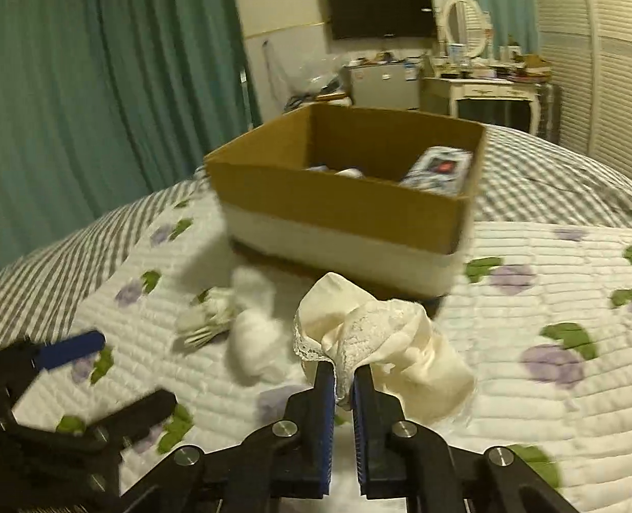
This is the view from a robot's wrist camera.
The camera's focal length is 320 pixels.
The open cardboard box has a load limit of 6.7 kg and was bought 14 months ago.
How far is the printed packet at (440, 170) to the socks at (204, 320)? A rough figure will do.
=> 226 mm
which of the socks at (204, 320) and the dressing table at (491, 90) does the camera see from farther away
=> The dressing table
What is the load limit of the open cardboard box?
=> The box's load limit is 6.7 kg.
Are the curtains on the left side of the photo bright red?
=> No, they're teal green.
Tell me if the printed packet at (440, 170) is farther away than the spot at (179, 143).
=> No
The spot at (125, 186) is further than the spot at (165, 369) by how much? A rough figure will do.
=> 1453 mm
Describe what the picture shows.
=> A black gripper holds a cream, lace-trimmed cloth in front of an open cardboard box on a bed with a floral quilted cover, with curtains and a dressing table in the background.
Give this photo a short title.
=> Gripper holding cloth over a bed
